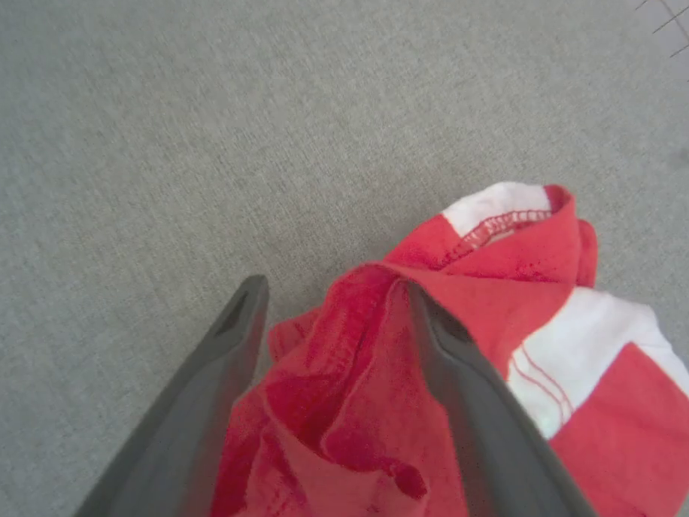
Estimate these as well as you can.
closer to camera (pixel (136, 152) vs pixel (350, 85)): Pixel (136, 152).
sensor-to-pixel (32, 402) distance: 5.1 in.
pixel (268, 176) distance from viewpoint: 6.1 in.
